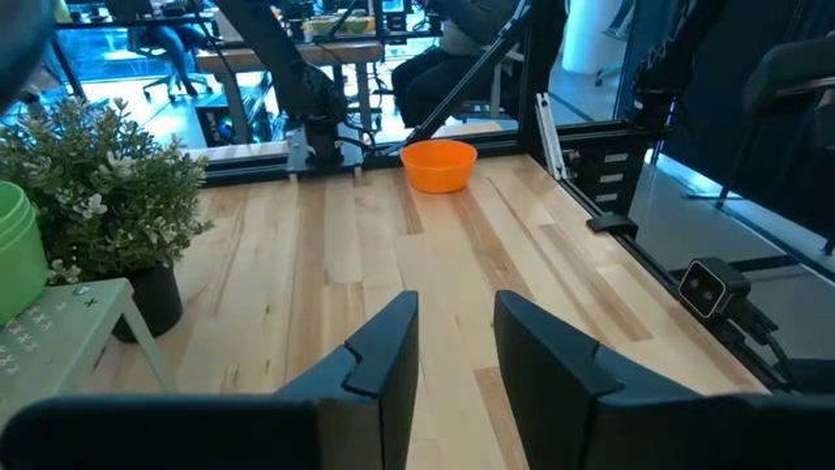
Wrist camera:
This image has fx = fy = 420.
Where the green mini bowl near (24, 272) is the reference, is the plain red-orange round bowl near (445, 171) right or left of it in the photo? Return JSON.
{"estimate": "right"}
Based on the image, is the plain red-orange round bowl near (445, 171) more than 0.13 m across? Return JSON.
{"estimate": false}
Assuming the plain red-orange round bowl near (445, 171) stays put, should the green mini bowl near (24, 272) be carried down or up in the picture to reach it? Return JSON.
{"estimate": "up"}
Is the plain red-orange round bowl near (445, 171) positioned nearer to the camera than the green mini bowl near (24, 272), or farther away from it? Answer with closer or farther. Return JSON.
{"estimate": "farther"}
